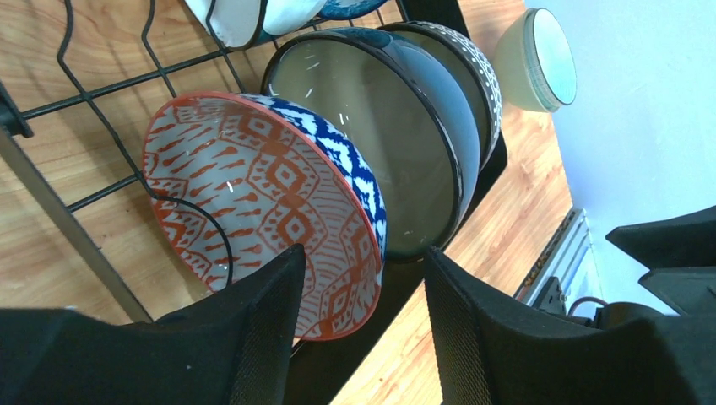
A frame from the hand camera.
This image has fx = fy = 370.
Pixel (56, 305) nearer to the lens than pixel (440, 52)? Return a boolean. true
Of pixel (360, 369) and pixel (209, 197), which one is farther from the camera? pixel (360, 369)
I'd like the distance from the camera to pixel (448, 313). 4 inches
